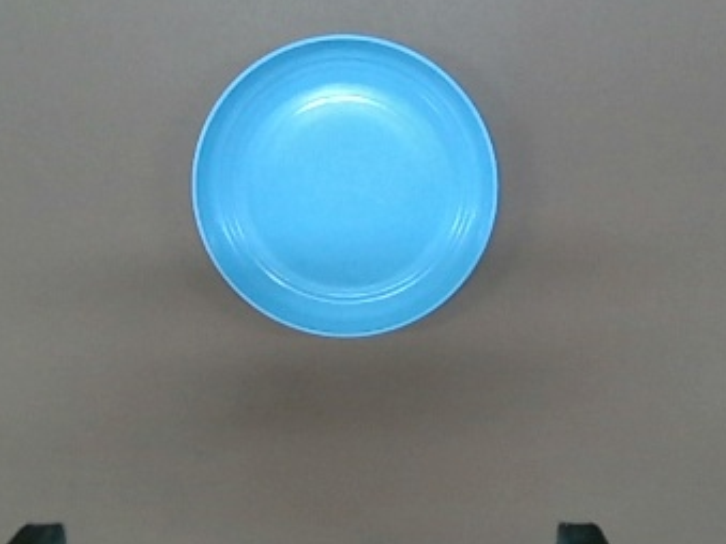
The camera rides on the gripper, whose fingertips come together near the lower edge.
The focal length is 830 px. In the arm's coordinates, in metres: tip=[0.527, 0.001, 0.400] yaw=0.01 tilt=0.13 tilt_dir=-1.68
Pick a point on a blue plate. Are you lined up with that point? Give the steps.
Blue plate: at (343, 163)
Spot straight below the gripper: (359, 194)
Gap right in the picture ≈ -0.010 m
Gap up in the picture ≈ 0.020 m
Picture right, in the arm's axes = (cos(yaw), sin(yaw)) = (cos(0.01), sin(0.01)) = (1.000, 0.010)
Picture up, in the arm's axes = (-sin(yaw), cos(yaw)) = (-0.010, 1.000)
Move = gap right × picture right + gap up × picture up = -0.010 × (1.000, 0.010) + 0.020 × (-0.010, 1.000) = (-0.010, 0.020) m
Goal = tip + move = (0.527, 0.001) + (-0.010, 0.020) = (0.517, 0.021) m
Length of the move = √((-0.010)² + 0.020²) = 0.022 m
Lined up (within 0.02 m)? 0.022 ≥ 0.02, so no
